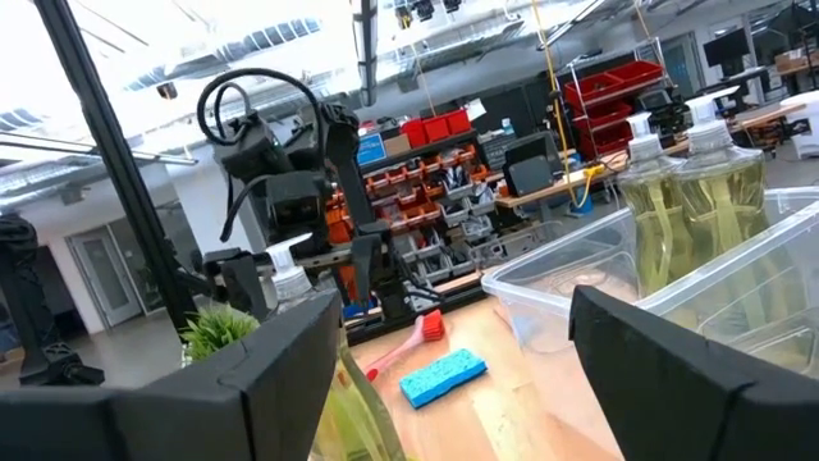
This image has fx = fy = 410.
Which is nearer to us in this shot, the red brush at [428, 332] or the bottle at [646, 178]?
The bottle.
